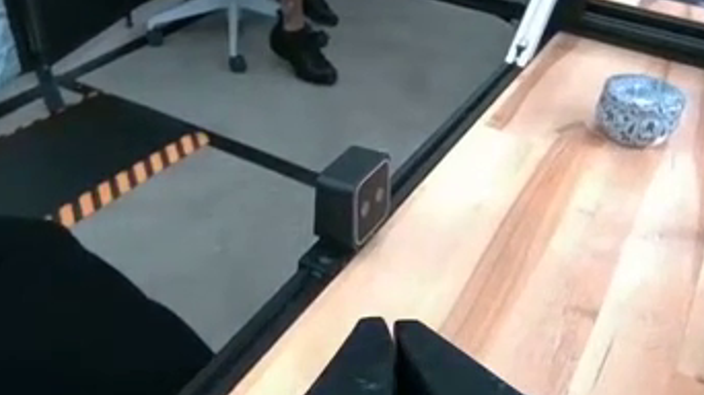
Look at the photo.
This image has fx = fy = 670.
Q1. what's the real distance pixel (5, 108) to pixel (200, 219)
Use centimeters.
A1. 87.7 cm

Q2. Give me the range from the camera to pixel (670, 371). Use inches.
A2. 13.8 in

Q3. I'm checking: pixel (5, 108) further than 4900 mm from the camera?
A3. nope

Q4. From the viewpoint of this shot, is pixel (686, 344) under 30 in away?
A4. yep

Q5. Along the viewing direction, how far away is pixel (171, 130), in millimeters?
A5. 2074 mm

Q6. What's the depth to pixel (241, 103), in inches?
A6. 87.7 in

